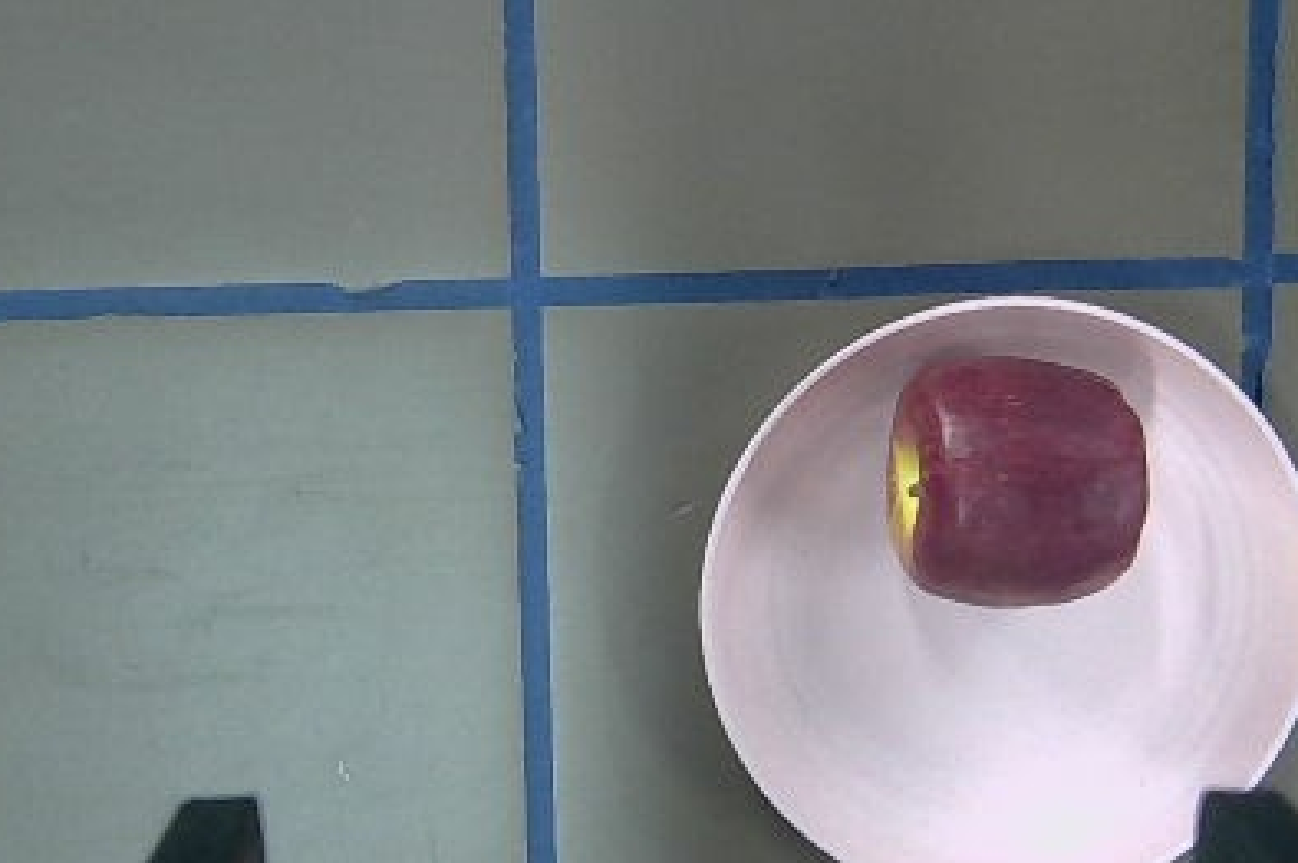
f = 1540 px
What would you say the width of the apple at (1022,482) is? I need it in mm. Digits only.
75

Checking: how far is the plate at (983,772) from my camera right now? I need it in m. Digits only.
0.513

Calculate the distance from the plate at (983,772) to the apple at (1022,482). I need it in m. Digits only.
0.129

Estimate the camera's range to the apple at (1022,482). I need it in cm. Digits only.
43.0

